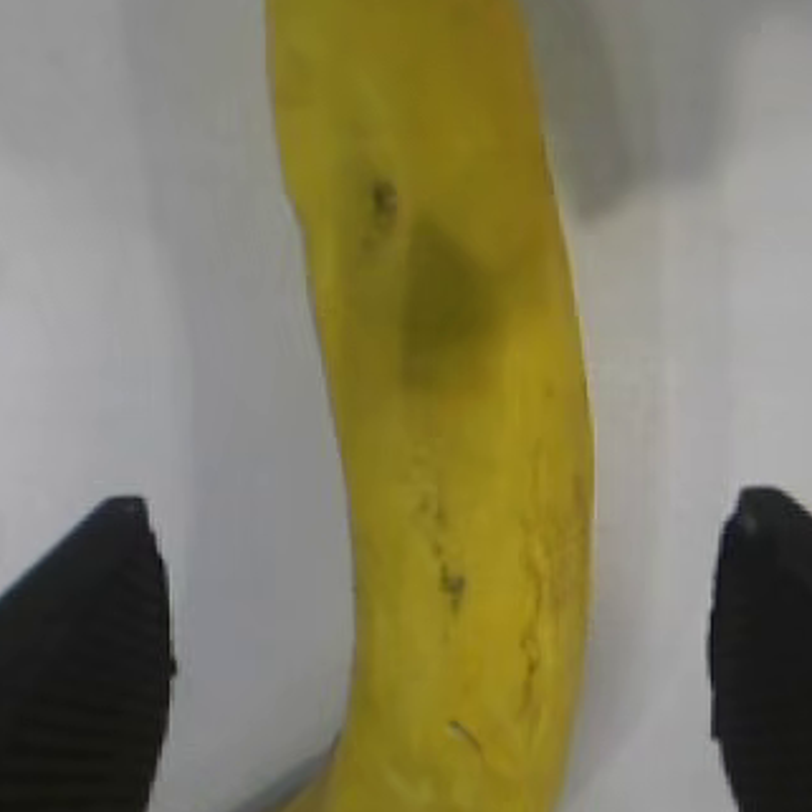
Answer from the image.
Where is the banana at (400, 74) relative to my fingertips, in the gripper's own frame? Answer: left by 3 mm / up by 34 mm / forward by 40 mm
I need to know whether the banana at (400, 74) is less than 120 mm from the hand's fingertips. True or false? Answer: true
